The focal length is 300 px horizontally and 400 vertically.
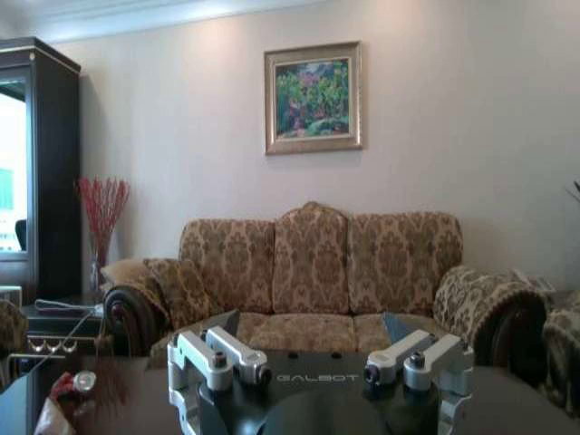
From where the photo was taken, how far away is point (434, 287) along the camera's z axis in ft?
6.06

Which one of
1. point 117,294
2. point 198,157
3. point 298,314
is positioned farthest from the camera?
point 198,157

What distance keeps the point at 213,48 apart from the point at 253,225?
1250mm

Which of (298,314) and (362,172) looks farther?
(362,172)

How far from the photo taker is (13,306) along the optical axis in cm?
132.4

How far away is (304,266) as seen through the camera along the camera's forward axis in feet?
6.65

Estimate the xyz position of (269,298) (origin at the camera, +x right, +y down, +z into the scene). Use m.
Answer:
(-0.169, 0.402, 2.025)

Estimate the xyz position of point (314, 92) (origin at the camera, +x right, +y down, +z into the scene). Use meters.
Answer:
(0.160, -0.772, 2.362)

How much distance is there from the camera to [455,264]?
73.46 inches

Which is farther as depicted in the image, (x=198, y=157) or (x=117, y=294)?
(x=198, y=157)

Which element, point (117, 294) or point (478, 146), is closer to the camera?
point (117, 294)

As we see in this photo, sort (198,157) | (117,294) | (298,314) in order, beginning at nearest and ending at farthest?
(117,294)
(298,314)
(198,157)

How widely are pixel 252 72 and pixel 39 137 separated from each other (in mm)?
1732

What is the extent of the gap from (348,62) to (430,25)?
2.135ft

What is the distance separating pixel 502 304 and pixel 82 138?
10.844 ft

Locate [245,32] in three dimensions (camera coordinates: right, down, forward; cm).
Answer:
(-41.4, -119.5, 247.1)

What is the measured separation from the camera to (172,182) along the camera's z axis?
8.339 ft

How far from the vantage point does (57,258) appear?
244.2 cm

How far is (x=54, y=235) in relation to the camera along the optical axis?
241.5cm

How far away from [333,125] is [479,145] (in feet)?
3.57

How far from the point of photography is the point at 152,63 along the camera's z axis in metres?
2.60

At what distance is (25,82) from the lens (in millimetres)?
2272

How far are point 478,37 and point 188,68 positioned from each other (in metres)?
2.33
